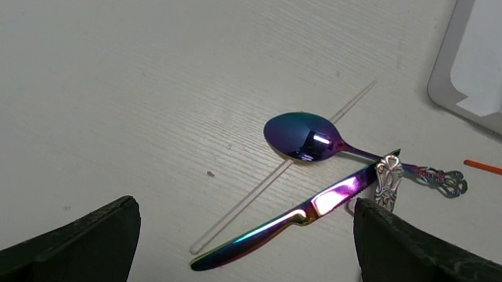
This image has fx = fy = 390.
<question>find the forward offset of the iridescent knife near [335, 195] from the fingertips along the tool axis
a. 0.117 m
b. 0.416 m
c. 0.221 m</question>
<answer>a</answer>
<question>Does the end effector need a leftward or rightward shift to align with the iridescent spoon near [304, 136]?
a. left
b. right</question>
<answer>b</answer>
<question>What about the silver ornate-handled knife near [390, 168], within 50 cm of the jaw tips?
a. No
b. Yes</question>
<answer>b</answer>
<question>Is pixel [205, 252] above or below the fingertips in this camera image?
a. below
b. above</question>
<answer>a</answer>
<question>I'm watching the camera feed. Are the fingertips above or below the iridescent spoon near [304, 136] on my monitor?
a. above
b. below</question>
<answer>b</answer>
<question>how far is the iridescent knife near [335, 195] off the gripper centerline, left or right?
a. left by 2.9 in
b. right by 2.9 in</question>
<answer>b</answer>
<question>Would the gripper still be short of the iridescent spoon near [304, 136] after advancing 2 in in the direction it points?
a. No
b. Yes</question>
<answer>b</answer>
